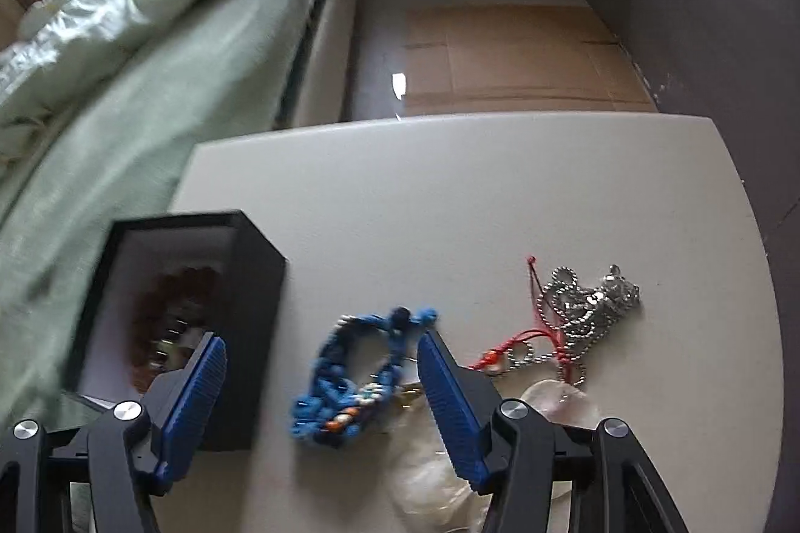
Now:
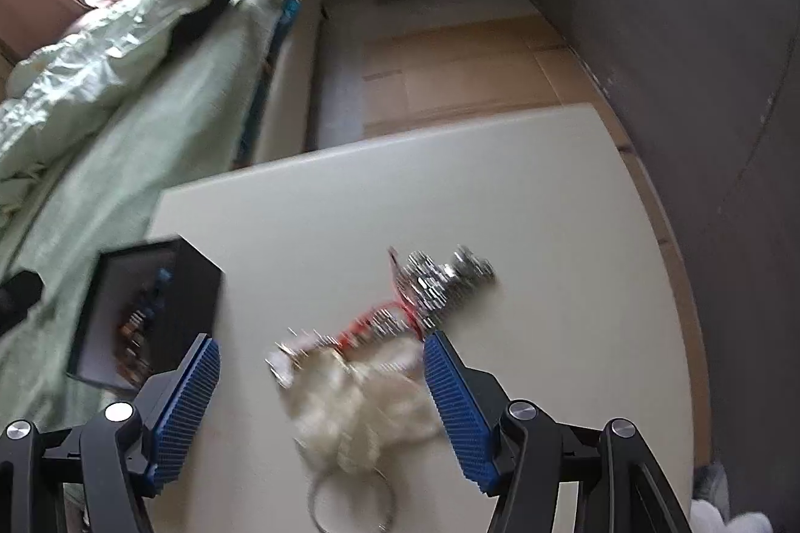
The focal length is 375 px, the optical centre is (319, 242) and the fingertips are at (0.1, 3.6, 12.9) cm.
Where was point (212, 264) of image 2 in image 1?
[276, 249]
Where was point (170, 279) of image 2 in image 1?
[225, 264]
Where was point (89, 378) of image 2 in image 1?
[96, 379]
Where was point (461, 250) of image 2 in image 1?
[610, 267]
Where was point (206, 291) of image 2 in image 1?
[270, 287]
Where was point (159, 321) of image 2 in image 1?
[211, 321]
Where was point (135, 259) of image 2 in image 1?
[167, 233]
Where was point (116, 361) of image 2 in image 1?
[131, 367]
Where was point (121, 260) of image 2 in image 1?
[145, 233]
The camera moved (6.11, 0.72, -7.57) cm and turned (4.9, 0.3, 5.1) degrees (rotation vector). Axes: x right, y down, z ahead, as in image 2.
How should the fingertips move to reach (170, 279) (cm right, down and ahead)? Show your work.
In image 1: (225, 264)
Lens distortion: too large to triangulate
Depth by eye ≈ 24.2 cm
Right of the camera ≈ -10.3 cm
Down from the camera ≈ 2.5 cm
Offset = (right, down, depth) - fingertips = (-10.3, 2.5, 24.2) - (0.1, 3.6, 12.9) = (-10.4, -1.1, 11.3) cm
Between the fingers? no
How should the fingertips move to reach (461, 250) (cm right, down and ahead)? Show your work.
In image 1: (610, 267)
Lens distortion: too large to triangulate
Depth by eye ≈ 22.7 cm
Right of the camera ≈ 9.1 cm
Down from the camera ≈ 0.5 cm
Offset = (right, down, depth) - fingertips = (9.1, 0.5, 22.7) - (0.1, 3.6, 12.9) = (9.0, -3.1, 9.8) cm
Between the fingers? no
